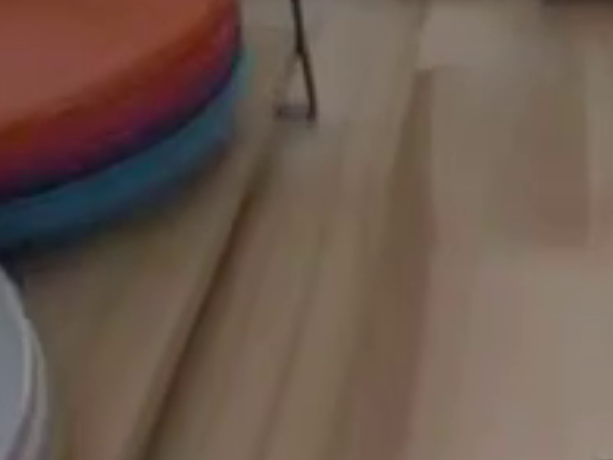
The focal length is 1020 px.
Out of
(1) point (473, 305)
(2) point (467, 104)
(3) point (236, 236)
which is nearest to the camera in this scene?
(1) point (473, 305)

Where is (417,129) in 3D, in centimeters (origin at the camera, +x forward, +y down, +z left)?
(50.7, -4.9, -5.5)

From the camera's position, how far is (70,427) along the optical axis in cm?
31.6

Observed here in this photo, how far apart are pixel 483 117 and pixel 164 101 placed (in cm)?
18.8

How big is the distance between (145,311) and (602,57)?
0.308 m

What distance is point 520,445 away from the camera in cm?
34.1

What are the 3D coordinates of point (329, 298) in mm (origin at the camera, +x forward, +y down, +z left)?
(416, 27, -10)

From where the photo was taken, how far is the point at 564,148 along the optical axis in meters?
0.482

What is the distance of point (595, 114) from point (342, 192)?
137 mm

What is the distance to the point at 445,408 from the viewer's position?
1.180ft

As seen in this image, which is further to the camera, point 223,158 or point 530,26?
point 530,26

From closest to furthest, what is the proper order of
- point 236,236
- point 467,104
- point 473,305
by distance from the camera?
point 473,305 < point 236,236 < point 467,104

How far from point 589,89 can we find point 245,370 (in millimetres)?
250

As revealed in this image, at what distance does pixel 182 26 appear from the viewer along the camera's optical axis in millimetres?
385

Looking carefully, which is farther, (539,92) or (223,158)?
(539,92)

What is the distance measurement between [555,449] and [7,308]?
0.566 feet

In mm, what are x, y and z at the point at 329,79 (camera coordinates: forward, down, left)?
(554, -77, -14)

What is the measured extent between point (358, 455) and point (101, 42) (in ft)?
0.596

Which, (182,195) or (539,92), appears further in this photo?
(539,92)

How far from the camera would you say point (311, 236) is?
45.0 cm

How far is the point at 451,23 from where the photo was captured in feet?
1.951

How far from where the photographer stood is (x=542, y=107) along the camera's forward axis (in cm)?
51.2

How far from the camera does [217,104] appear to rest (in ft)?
1.347
